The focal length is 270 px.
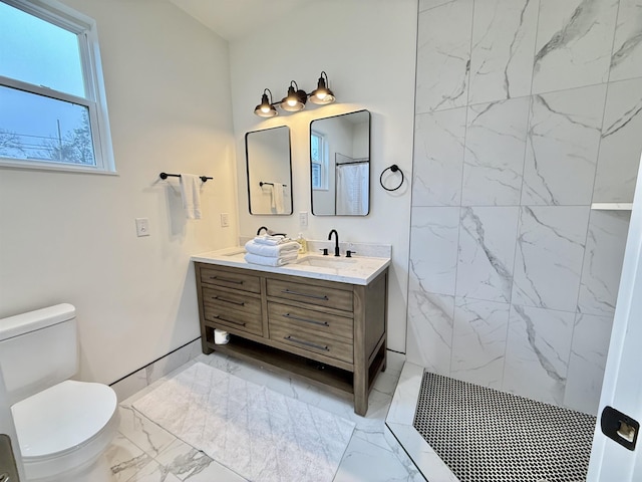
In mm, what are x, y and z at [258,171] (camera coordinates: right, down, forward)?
(-584, -649, 2480)

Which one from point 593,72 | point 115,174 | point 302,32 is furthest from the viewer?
point 302,32

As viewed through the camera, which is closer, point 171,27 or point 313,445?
point 313,445

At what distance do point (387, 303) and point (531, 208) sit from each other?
1.11 meters

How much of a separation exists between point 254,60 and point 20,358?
2.52 metres

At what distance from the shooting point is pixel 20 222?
1374mm

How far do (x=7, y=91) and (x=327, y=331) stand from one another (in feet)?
7.06

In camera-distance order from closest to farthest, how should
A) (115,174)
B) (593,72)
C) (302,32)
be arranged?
1. (593,72)
2. (115,174)
3. (302,32)

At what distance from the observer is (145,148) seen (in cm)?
188

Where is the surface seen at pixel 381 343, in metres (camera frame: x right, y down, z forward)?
(0.46, 0.78, 2.02)

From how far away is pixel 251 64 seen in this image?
2.34 metres

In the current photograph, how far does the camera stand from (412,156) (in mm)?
1856

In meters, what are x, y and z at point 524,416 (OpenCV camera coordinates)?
(1.23, 1.06, 1.62)

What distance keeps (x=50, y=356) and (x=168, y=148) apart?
4.80 ft

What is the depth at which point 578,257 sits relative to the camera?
1.52 m

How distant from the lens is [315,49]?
2.05 metres

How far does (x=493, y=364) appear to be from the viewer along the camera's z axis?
5.92ft

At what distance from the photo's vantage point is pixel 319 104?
212cm

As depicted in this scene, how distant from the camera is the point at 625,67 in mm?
1327

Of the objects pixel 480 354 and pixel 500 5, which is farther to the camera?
pixel 480 354

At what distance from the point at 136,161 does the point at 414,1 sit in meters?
2.11

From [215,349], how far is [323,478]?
1.40 meters

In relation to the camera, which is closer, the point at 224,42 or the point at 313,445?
the point at 313,445
